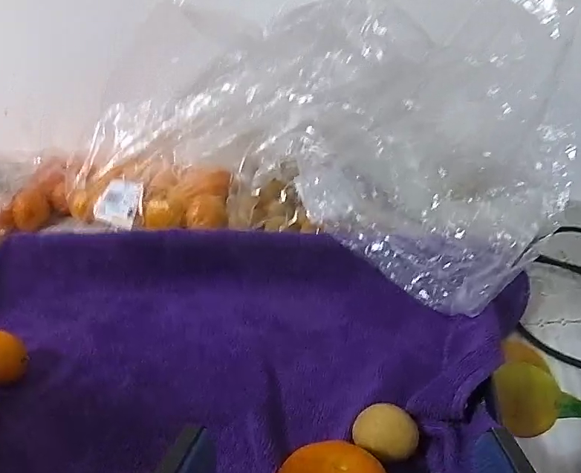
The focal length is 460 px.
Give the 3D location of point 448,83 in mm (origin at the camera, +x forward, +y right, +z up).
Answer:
(232, 83, 86)

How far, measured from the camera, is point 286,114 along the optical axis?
340 mm

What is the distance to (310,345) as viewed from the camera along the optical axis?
22.6cm

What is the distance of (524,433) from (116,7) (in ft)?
1.563

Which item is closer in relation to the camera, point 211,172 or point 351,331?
point 351,331

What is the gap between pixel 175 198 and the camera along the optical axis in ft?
1.146

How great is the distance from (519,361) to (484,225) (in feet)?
0.240

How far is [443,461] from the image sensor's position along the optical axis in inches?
5.92

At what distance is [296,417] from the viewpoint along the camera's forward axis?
0.185 meters

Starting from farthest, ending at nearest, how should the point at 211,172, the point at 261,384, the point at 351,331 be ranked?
the point at 211,172, the point at 351,331, the point at 261,384

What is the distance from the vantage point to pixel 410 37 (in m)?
0.309

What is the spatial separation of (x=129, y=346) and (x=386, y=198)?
0.551ft

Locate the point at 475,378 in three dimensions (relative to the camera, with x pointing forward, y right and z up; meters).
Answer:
(0.155, 0.069, -0.052)

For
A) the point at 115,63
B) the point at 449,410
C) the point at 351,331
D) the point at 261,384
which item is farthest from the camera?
the point at 115,63

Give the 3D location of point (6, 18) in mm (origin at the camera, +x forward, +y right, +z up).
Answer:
(413, -330, 264)

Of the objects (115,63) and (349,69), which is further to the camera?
(115,63)

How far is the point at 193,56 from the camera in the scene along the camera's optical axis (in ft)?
1.264

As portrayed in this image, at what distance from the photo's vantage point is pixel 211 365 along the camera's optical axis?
0.719 feet

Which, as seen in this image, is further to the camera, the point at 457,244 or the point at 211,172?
the point at 211,172

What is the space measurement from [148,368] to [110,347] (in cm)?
3.4

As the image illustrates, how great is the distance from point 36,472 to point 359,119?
26.9 cm

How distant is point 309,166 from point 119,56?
10.32 inches

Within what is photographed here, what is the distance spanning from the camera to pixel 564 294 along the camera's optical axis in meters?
0.247
